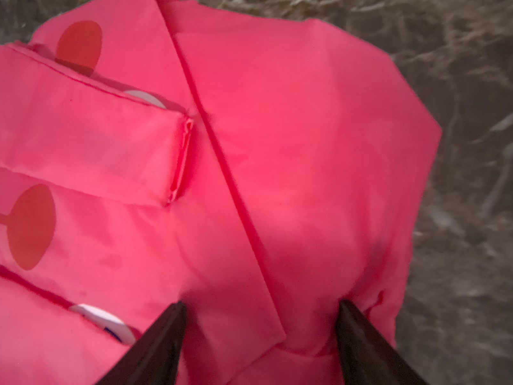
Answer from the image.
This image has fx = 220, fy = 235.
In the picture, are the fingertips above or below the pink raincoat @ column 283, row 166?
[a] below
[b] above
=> a
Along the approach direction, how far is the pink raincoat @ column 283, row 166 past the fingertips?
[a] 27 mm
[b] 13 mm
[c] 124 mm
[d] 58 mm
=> a
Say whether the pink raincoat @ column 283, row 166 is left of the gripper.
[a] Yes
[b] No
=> b
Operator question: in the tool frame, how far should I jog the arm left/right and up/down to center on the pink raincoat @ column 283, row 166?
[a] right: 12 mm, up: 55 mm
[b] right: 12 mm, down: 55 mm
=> a
